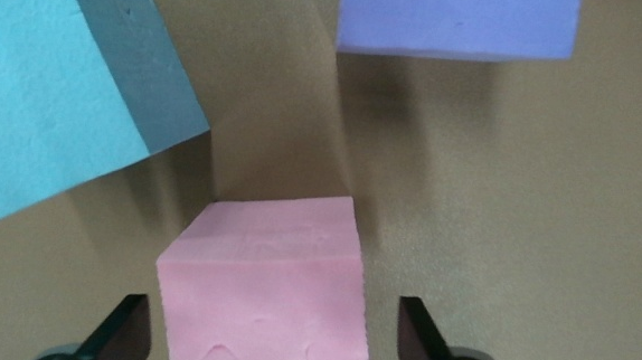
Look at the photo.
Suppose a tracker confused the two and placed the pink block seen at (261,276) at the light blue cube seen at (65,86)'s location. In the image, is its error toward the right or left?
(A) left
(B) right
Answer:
(A)
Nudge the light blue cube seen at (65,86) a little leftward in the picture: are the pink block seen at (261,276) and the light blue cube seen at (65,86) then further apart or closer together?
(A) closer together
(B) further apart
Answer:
(B)
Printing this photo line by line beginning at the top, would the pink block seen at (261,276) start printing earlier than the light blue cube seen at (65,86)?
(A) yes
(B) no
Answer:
(B)
